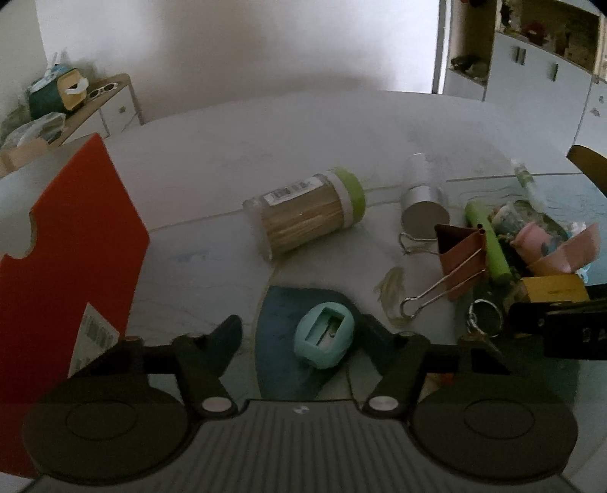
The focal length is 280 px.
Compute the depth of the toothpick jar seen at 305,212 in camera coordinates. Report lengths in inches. 7.2 in
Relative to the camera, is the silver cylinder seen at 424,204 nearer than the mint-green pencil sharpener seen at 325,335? no
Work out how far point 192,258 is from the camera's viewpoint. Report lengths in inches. 8.2 in
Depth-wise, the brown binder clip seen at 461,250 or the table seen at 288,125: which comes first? the brown binder clip
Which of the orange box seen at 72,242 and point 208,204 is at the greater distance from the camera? point 208,204
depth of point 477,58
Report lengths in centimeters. 192.2 cm
